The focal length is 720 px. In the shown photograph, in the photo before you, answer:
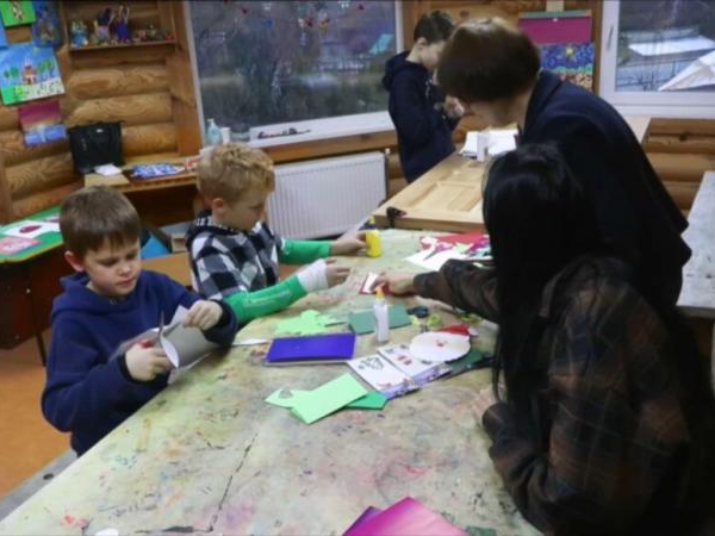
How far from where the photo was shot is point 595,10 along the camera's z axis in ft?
14.8

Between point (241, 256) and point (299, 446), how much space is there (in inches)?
33.6

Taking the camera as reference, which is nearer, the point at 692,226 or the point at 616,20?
the point at 692,226

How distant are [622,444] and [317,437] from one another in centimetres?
58

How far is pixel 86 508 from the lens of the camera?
1.24 m

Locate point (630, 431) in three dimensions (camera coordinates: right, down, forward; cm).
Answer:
(40, 24, 107)

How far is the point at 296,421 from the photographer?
1466 mm

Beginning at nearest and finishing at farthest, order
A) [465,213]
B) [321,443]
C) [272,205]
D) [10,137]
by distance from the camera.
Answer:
[321,443]
[465,213]
[10,137]
[272,205]

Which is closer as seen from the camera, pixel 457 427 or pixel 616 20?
pixel 457 427

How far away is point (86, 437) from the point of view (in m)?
1.68

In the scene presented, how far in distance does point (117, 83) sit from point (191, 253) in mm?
2837

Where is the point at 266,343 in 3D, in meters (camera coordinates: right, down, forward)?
(-0.23, 0.19, 1.83)

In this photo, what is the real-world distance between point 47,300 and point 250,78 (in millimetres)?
2081

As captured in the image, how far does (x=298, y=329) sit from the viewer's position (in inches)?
74.6

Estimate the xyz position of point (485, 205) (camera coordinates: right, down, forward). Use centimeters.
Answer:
(21, -10, 116)

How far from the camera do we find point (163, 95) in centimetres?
466

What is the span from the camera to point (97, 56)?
14.4 ft

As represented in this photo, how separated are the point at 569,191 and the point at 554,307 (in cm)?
18

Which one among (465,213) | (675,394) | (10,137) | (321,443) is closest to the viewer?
(675,394)

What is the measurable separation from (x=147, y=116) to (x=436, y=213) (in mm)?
2634

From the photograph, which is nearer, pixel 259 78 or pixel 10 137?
pixel 10 137

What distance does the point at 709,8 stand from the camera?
14.5ft

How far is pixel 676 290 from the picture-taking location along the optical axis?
1.82 metres
